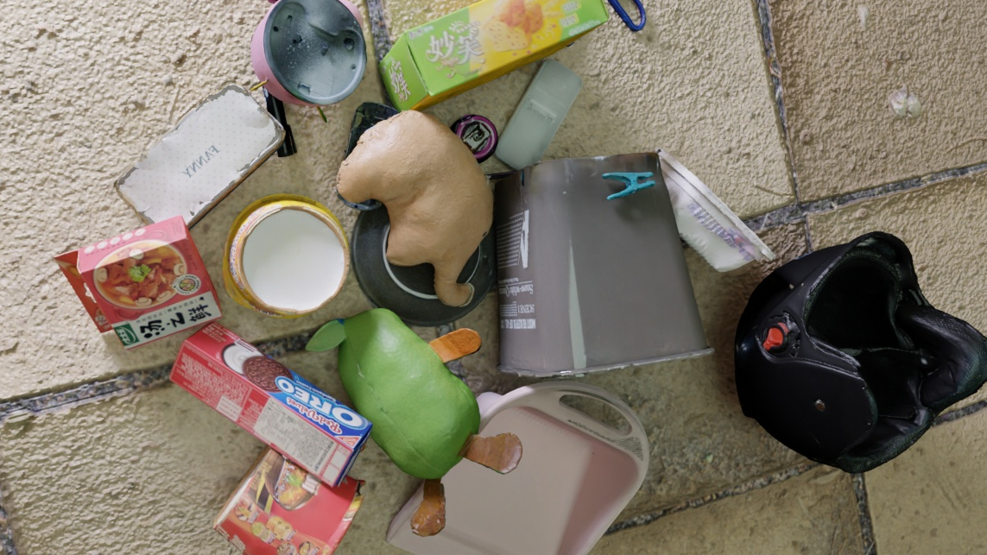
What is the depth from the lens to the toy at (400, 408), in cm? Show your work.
Edges: (323, 325), (442, 529)
Actual size across the line of sight ~ 24.9 cm
Size in the image = sqrt((442 - 323)**2 + (529 - 325)**2) = 236 px
Focal length ~ 790 px
Distance from the camera = focal length * actual size / size in the image = 790 * 24.9 / 236 = 83.4 cm
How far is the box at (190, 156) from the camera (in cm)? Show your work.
Edges: (142, 217), (261, 105)
Actual size across the line of sight ~ 16.8 cm
Size in the image = sqrt((261 - 142)**2 + (217 - 105)**2) = 163 px
Distance from the camera = focal length * actual size / size in the image = 790 * 16.8 / 163 = 81.4 cm
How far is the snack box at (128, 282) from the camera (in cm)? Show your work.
Edges: (82, 304), (203, 262)
Actual size across the line of sight ~ 12.7 cm
Size in the image = sqrt((203 - 82)**2 + (304 - 262)**2) = 128 px
Distance from the camera = focal length * actual size / size in the image = 790 * 12.7 / 128 = 78.4 cm
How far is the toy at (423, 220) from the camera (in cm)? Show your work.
Edges: (359, 137), (474, 291)
Actual size across the line of sight ~ 20.5 cm
Size in the image = sqrt((474 - 359)**2 + (291 - 137)**2) = 192 px
Distance from the camera = focal length * actual size / size in the image = 790 * 20.5 / 192 = 84.3 cm
